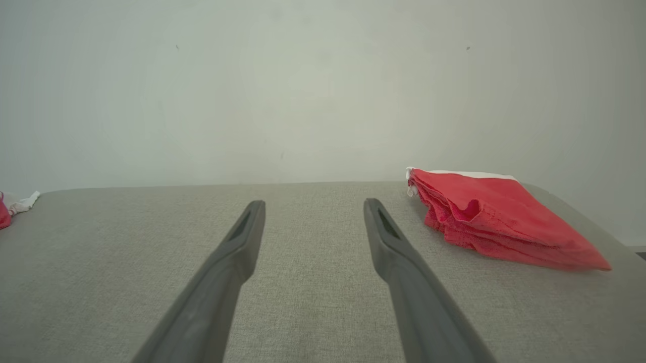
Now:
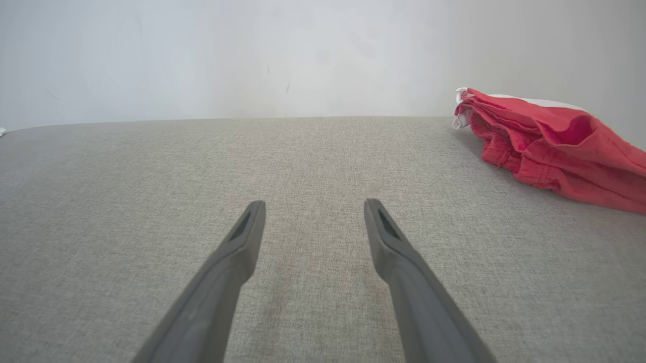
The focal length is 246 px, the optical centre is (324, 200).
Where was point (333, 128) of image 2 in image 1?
[314, 197]
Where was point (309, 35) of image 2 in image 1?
[298, 116]
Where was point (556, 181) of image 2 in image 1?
[471, 244]
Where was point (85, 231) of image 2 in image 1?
[121, 287]
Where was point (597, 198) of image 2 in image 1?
[503, 256]
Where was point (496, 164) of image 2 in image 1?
[433, 228]
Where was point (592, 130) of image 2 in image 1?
[479, 210]
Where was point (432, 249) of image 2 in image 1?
[373, 298]
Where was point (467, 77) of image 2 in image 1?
[430, 145]
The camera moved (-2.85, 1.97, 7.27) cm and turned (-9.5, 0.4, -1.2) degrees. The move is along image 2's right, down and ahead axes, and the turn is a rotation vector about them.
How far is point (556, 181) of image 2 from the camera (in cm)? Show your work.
Same point in image 1: (471, 244)
Lens distortion: too large to triangulate
Depth by eye ≈ 17.9 cm
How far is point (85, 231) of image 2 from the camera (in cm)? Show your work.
Same point in image 1: (121, 287)
Lens distortion: too large to triangulate
Depth by eye ≈ 17.4 cm
